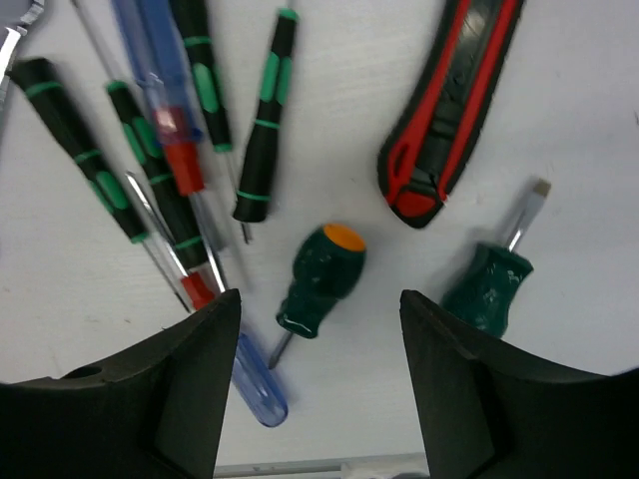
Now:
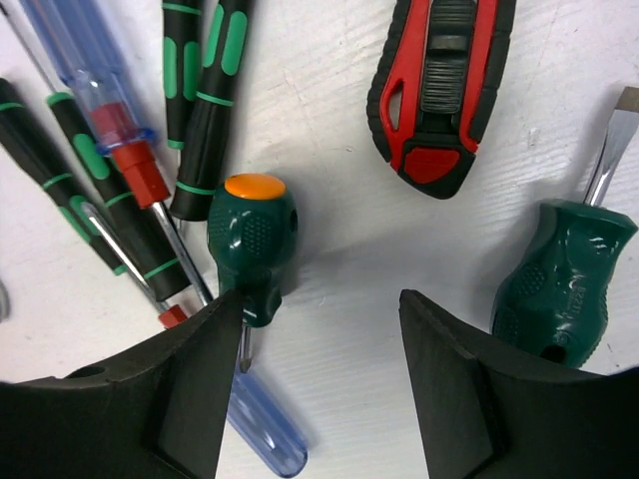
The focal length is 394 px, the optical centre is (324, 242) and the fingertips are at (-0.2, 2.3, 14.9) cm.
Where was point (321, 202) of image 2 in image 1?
[329, 214]
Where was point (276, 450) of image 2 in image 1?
[262, 403]
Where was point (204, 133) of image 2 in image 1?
[262, 152]
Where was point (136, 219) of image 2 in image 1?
[170, 199]
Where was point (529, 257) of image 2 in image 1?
[467, 278]
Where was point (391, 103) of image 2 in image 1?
[395, 156]
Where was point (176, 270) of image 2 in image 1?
[201, 246]
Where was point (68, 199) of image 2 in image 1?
[95, 173]
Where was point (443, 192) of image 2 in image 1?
[418, 224]
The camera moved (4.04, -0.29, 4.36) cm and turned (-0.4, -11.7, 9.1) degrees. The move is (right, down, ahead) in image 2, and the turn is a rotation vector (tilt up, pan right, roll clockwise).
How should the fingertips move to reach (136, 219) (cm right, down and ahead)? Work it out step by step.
Match in image 1: (170, 199)
Lens distortion: small
With the camera's turn undone = (170, 199) rotated by (0.4, 11.7, -9.1) degrees = (252, 216)
Shift in x = 252 − 136 = 116 px
Pixels from centre = 252 − 324 = -72 px
Depth = (focal length × move right − pixels from centre × move ahead) ÷ shift = (394 × 4.04 − (-72) × 4.36) ÷ 116 = (1591.76 − (-313.92)) ÷ 116 = 1905.68 ÷ 116 = 16.4 cm
Right of the camera = (x − centre x) × depth ÷ focal length = (136 − 324) × 16.4 ÷ 394 = -7.8 cm
Down from the camera = (y − centre y) × depth ÷ focal length = (219 − 242) × 16.4 ÷ 394 = -1.0 cm
From the fingertips = (right, down, depth) − fingertips = (-7.8, -1.0, 16.4) − (-0.2, 2.3, 14.9) = (-7.6, -3.3, 1.5) cm
Between the fingers? no
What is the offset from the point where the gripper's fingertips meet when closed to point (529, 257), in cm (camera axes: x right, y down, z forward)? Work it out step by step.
Match in image 1: (467, 278)
Lens distortion: small
With the camera's turn undone = (467, 278) rotated by (0.4, 11.7, -9.1) degrees = (571, 247)
Shift in x = 571 − 529 = 42 px
Pixels from centre = 571 − 324 = 247 px
Depth = (focal length × move right − pixels from centre × move ahead) ÷ shift = (394 × 4.04 − 247 × 4.36) ÷ 42 = (1591.76 − 1076.92) ÷ 42 = 514.84 ÷ 42 = 12.3 cm
Right of the camera = (x − centre x) × depth ÷ focal length = (529 − 324) × 12.3 ÷ 394 = 6.4 cm
Down from the camera = (y − centre y) × depth ÷ focal length = (257 − 242) × 12.3 ÷ 394 = 0.5 cm
From the fingertips = (right, down, depth) − fingertips = (6.4, 0.5, 12.3) − (-0.2, 2.3, 14.9) = (6.6, -1.8, -2.6) cm
Between the fingers? no
